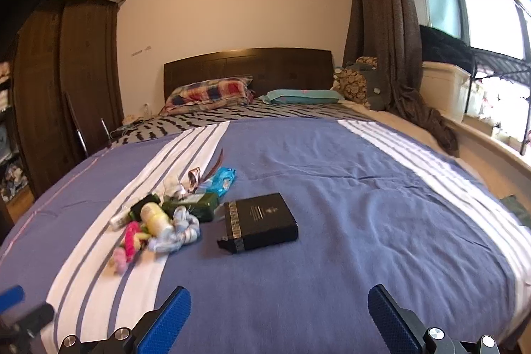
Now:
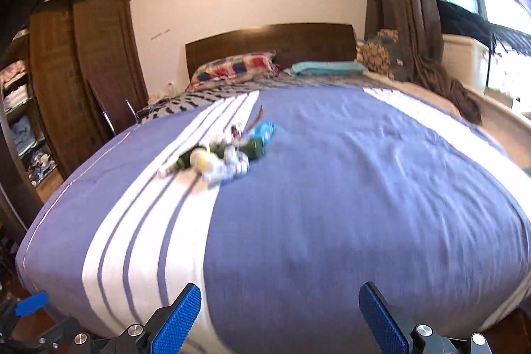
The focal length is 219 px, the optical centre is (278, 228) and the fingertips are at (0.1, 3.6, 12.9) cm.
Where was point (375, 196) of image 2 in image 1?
[341, 275]
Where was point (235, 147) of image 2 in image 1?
[186, 206]
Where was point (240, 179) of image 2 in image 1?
[189, 247]
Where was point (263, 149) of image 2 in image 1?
[218, 207]
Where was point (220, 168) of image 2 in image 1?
[167, 234]
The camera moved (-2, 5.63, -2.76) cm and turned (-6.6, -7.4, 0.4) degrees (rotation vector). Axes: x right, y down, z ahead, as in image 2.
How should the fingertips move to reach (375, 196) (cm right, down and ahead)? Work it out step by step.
In image 1: (341, 275)
Lens distortion: too large to triangulate
Depth by eye: about 21.3 cm
Right of the camera: about 10.3 cm
Down from the camera: about -3.4 cm
Offset = (right, down, depth) - fingertips = (10.3, -3.4, 21.3) - (0.1, 3.6, 12.9) = (10.2, -7.0, 8.4) cm
If I closed now, would that point be between the fingertips? no
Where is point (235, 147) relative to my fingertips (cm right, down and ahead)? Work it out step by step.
In image 1: (186, 206)
Lens distortion: too large to triangulate
Depth by eye: about 29.8 cm
Right of the camera: about -6.2 cm
Down from the camera: about -11.8 cm
Offset = (right, down, depth) - fingertips = (-6.2, -11.8, 29.8) - (0.1, 3.6, 12.9) = (-6.3, -15.4, 16.9) cm
If I closed now, would that point be between the fingertips? no
